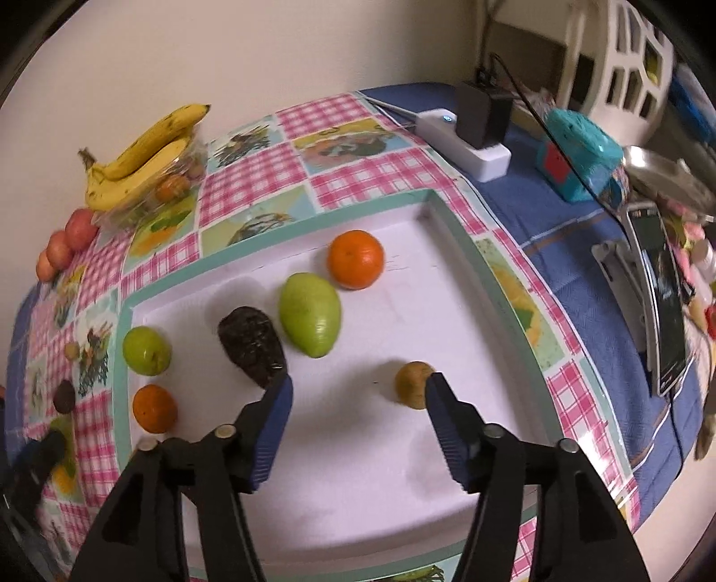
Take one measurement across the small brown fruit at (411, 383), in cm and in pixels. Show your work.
Physical size ≈ 2.6 cm
Edge pixels: (406, 406), (418, 360)
Size in pixels = √((418 − 406)² + (406 − 360)²) = 48 px
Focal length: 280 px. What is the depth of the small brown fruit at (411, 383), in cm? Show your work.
Distance from the camera = focal length × physical size ÷ size in pixels = 280 × 2.6 ÷ 48 = 15.2 cm
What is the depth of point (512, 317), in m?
0.145
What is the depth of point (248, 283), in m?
0.209
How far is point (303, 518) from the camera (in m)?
0.130
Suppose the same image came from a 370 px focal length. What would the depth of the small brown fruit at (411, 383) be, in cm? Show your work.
Distance from the camera = focal length × physical size ÷ size in pixels = 370 × 2.6 ÷ 48 = 20.0 cm
